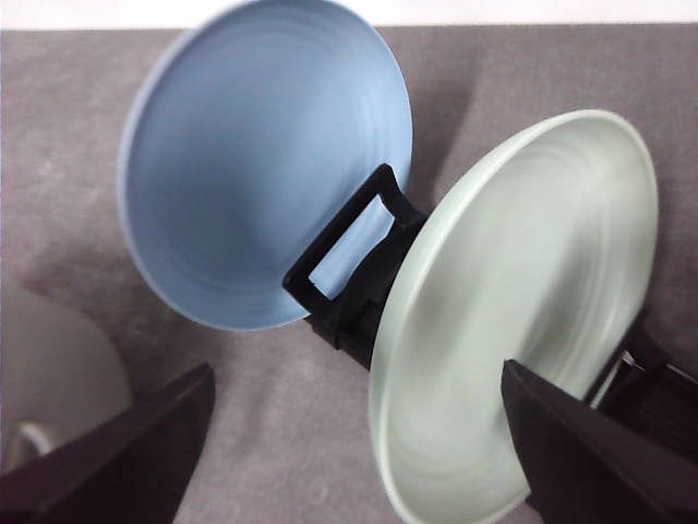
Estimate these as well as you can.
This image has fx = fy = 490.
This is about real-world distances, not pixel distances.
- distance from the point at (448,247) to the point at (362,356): 15.1 cm
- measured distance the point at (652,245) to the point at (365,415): 20.2 cm
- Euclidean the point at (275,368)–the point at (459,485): 16.9 cm
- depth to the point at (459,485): 23.7 cm
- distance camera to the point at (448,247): 20.3 cm
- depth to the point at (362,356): 33.2 cm
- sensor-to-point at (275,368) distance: 36.3 cm
